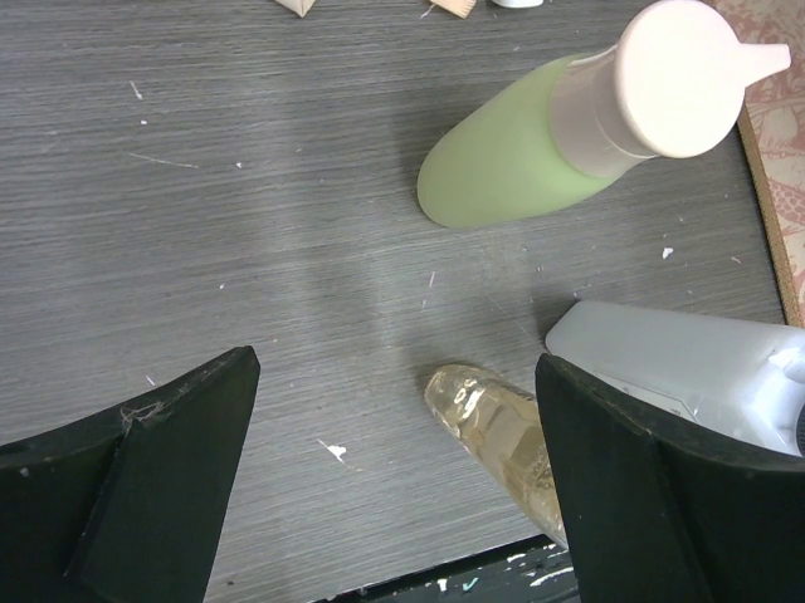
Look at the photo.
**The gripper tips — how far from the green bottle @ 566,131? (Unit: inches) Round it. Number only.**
4

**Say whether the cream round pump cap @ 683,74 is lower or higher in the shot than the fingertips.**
higher

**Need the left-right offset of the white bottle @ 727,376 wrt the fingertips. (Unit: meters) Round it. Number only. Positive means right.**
0.14

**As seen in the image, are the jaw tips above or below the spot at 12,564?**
above

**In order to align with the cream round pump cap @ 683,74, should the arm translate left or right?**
right

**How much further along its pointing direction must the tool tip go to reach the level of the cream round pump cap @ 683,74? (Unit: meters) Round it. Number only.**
0.07

